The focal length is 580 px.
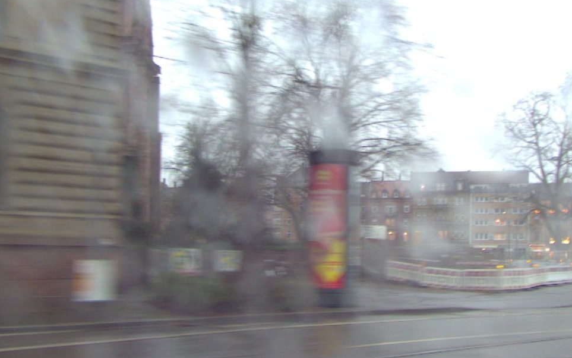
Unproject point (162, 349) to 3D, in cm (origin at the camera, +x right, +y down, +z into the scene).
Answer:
(-328, 432, 1502)

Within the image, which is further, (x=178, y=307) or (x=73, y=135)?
(x=73, y=135)

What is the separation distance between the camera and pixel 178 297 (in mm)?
13845

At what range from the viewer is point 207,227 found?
82.7 feet

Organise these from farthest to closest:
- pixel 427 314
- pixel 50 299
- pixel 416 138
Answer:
1. pixel 416 138
2. pixel 427 314
3. pixel 50 299

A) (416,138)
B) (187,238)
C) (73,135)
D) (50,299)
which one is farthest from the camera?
(416,138)

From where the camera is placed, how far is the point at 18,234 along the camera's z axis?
17.0 meters

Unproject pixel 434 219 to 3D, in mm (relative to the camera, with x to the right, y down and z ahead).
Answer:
(7871, 2101, 31287)

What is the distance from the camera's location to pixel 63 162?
1804 centimetres

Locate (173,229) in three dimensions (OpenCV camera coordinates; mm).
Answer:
(-4904, 2124, 25131)

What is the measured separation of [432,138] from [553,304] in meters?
19.0

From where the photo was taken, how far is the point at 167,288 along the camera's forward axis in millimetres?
15023

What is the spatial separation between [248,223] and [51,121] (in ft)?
24.2

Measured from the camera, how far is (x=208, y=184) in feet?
82.6

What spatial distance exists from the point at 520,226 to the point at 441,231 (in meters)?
3.86

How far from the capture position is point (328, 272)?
16633mm

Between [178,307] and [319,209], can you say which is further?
[319,209]

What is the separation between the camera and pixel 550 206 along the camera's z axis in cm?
6317

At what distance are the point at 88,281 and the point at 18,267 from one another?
18.6 ft

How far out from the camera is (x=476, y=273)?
2970 centimetres

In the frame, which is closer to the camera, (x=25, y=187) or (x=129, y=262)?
(x=25, y=187)

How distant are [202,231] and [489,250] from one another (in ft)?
49.2

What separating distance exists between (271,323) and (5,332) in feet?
20.7
